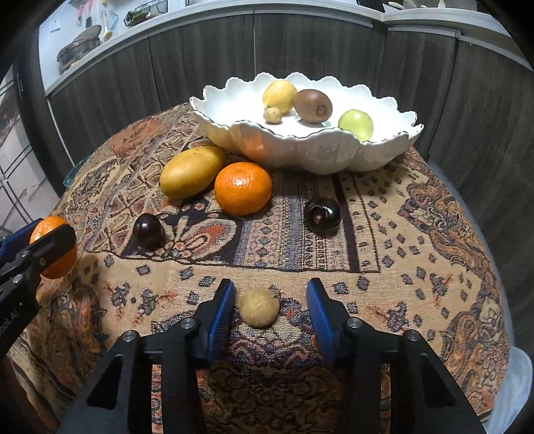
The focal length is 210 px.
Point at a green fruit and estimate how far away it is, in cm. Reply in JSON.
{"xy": [355, 124], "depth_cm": 21.0}
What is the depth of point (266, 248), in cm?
14.6
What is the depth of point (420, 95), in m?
0.320
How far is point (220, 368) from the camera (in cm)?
9.3
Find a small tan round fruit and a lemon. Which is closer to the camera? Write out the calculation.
Small tan round fruit: pixel (259, 307), depth ≈ 10.0 cm
Lemon: pixel (279, 95), depth ≈ 25.9 cm
Comparison: 10.0 < 25.9
Answer: small tan round fruit
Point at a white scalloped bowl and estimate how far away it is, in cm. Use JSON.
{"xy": [317, 154], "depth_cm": 14.2}
